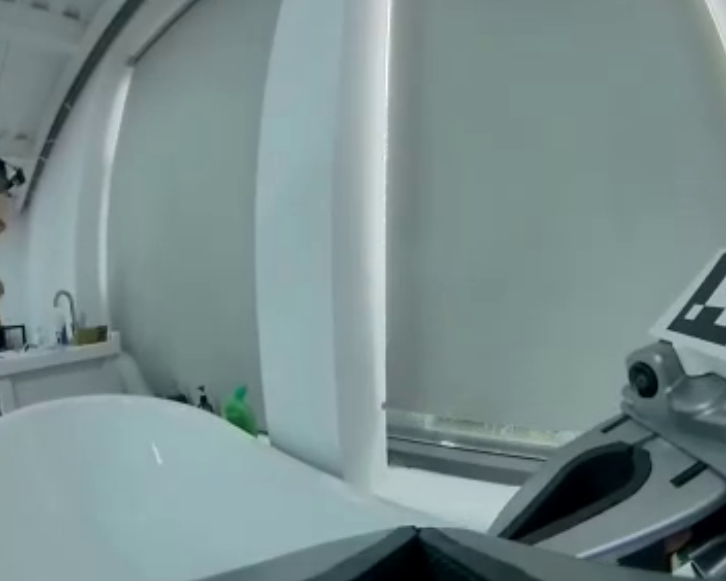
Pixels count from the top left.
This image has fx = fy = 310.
What's the distance to the spot at pixel (642, 468) from the camera position? Roughly 8.2 cm.
What's the distance to the spot at pixel (345, 190) from the camera position? Roughly 61.4 cm.
What's the distance to the spot at pixel (477, 435) from the camera position? Roughly 63.2 cm.
What's the distance to the spot at pixel (324, 396) from the camera position? Roughly 56.0 cm.
What's the distance to the spot at pixel (229, 464) from the camera position? Roughly 58.8 cm.
What's the distance to the spot at pixel (469, 101) from the camera position? Roughly 63.6 cm.
How far would I have to move to get from the spot at pixel (572, 429) to the spot at pixel (642, 468) in a straight line? My estimate is 51.5 cm.
Tell me the distance between the spot at pixel (229, 464) and the spot at pixel (324, 396). Around 28.2 cm, point to point.
